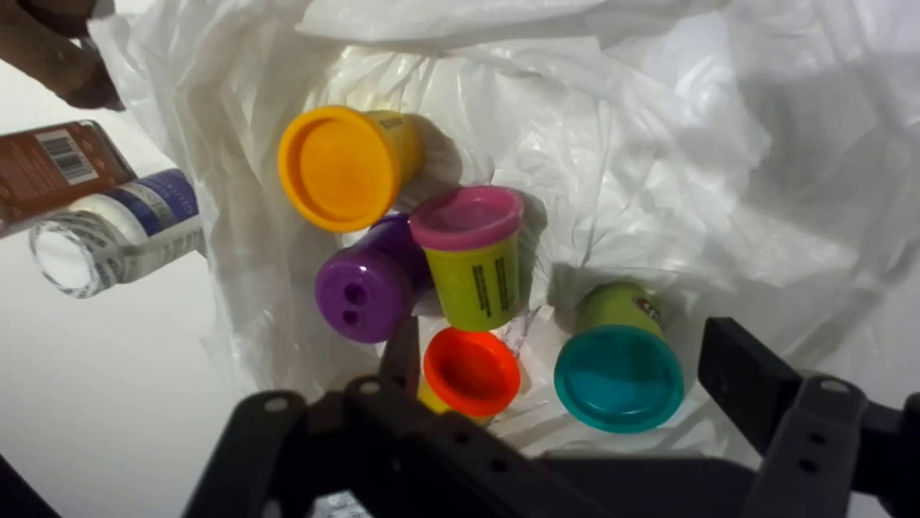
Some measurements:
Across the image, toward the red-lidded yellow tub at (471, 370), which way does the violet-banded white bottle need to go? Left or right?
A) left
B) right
B
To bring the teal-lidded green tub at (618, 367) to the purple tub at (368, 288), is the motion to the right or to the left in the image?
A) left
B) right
A
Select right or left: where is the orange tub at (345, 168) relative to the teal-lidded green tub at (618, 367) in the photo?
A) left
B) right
A
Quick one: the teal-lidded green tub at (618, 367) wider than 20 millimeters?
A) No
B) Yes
B
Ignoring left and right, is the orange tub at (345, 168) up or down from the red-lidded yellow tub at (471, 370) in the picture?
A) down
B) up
B
